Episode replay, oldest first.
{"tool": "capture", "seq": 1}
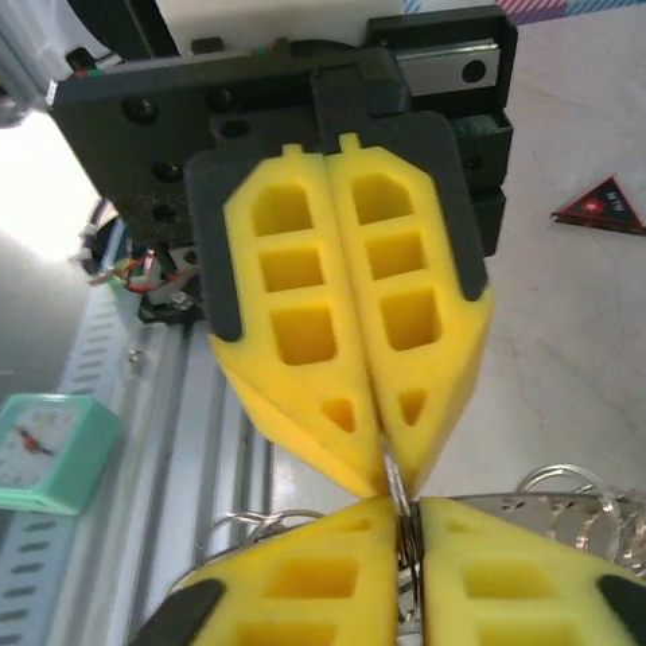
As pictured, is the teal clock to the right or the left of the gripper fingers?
Left.
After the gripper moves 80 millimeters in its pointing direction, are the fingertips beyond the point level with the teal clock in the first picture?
No.
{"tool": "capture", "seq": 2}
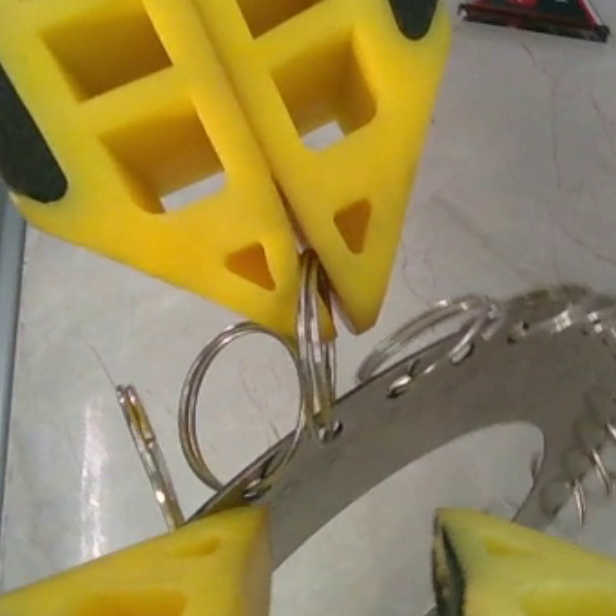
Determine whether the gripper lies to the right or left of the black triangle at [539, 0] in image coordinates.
Left.
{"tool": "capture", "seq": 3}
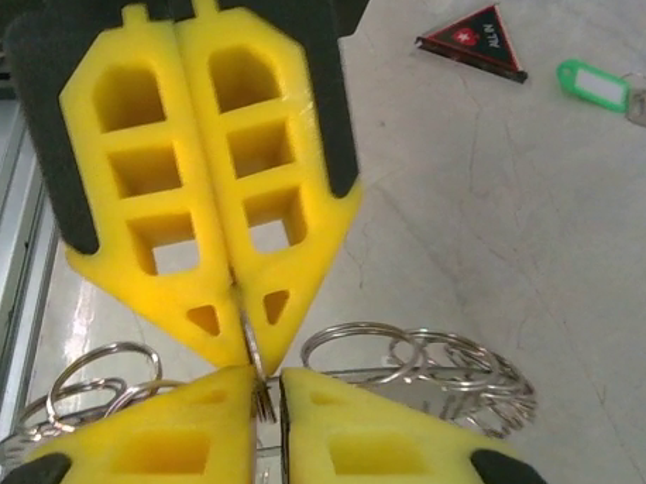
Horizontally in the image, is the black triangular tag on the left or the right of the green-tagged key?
Left.
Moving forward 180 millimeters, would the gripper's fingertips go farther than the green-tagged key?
No.
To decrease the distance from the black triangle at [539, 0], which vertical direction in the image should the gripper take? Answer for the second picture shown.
Up.
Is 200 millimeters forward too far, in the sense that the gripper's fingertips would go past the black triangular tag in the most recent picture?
No.
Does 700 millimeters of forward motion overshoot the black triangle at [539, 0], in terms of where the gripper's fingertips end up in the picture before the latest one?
Yes.
